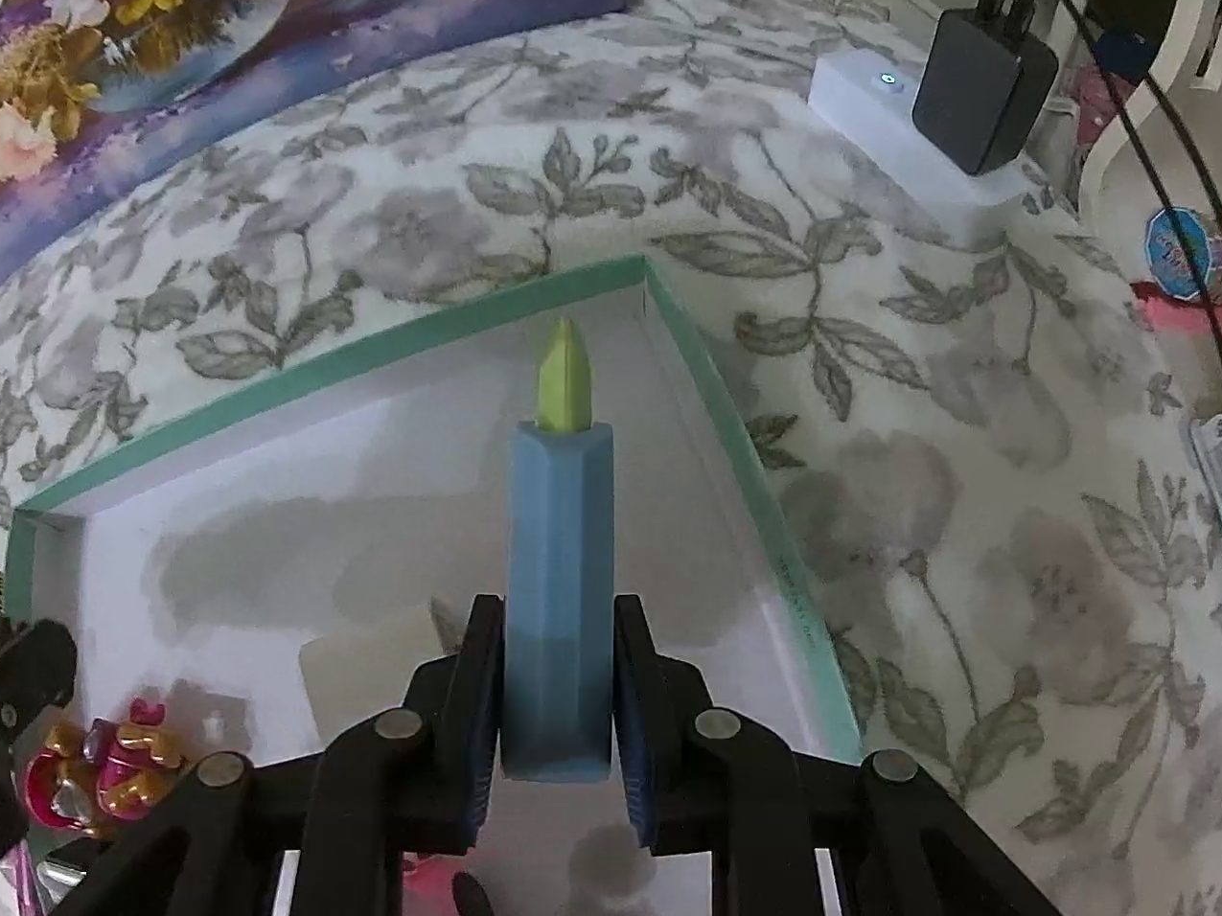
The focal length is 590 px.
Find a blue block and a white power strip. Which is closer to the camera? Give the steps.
Blue block: pixel (556, 709), depth ≈ 9.0 cm
White power strip: pixel (860, 90), depth ≈ 20.9 cm
Compare the depths: 9.0 < 20.9
Answer: blue block
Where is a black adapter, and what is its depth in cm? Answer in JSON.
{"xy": [987, 81], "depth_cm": 14.2}
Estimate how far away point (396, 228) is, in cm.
24.4
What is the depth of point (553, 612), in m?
0.094
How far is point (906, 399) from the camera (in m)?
0.179
